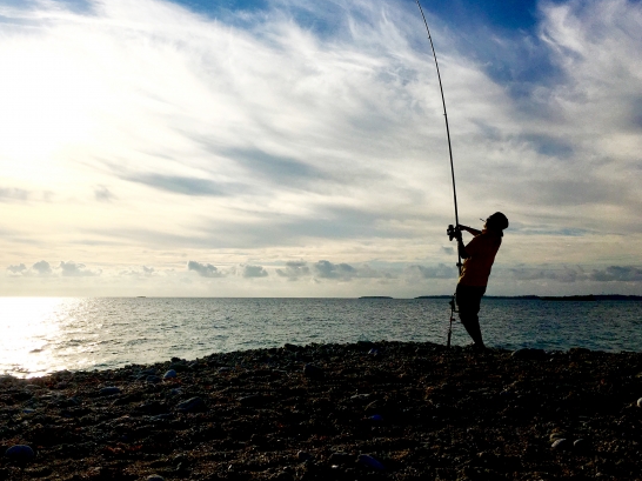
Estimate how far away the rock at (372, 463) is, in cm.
582.4
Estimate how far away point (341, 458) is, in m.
6.11
